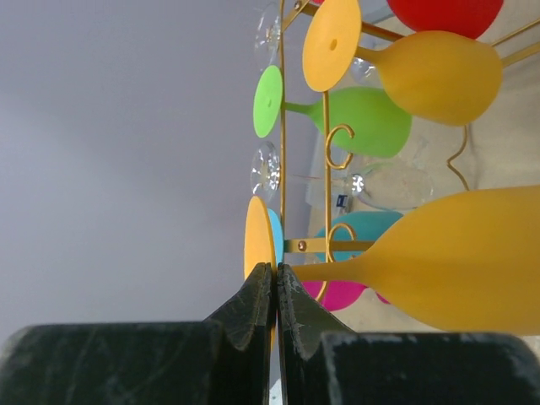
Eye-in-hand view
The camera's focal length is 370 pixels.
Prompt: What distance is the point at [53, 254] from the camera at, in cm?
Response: 78.3 cm

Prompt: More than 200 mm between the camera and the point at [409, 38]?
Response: yes

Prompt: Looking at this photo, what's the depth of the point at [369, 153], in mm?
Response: 435 mm

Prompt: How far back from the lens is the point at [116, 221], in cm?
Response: 81.9 cm

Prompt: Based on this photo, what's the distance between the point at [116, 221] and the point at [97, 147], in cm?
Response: 16.5 cm

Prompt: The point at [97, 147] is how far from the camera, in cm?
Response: 78.6 cm

